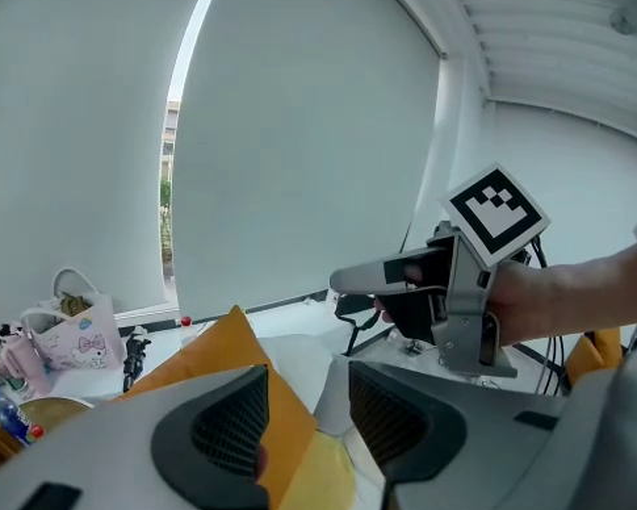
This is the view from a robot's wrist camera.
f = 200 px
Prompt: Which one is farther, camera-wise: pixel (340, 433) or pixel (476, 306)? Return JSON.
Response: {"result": "pixel (340, 433)"}

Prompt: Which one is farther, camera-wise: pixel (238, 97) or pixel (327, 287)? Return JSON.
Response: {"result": "pixel (327, 287)"}

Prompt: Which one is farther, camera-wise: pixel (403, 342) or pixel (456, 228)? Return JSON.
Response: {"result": "pixel (403, 342)"}

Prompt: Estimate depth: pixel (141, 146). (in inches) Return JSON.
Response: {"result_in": 18.5}

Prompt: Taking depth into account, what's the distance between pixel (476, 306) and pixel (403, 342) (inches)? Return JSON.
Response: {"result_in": 68.3}

